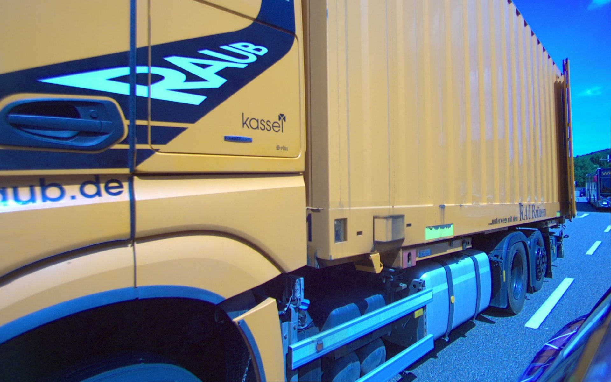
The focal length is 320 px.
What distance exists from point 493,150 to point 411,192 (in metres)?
2.00

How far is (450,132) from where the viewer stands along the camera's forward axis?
2754 mm

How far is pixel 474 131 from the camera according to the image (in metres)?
3.05

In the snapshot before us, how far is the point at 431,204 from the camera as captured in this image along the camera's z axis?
244 centimetres

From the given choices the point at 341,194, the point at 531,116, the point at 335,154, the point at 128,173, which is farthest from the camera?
the point at 531,116

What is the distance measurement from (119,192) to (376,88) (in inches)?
50.6

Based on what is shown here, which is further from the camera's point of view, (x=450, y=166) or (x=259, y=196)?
(x=450, y=166)

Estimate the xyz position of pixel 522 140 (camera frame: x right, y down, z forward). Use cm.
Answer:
(287, -58, 410)

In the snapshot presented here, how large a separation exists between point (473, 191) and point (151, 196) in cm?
279

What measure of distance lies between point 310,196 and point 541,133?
15.5 feet

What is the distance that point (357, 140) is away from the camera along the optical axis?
85.6 inches

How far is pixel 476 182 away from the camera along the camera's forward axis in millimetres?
3023

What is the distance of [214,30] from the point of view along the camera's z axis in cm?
107

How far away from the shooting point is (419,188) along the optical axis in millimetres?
2332

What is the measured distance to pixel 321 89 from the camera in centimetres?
155

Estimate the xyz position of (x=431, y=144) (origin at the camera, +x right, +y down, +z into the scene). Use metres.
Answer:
(1.03, -0.32, 2.49)

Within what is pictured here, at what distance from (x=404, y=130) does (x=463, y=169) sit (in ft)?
3.81

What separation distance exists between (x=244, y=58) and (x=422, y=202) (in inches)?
66.0

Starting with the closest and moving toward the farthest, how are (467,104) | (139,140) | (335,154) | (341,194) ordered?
(139,140) < (335,154) < (341,194) < (467,104)

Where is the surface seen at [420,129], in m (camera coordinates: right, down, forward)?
(0.89, -0.42, 2.37)

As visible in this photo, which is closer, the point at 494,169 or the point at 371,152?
the point at 371,152

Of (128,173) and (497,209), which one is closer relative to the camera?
(128,173)

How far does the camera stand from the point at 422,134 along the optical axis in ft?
8.05
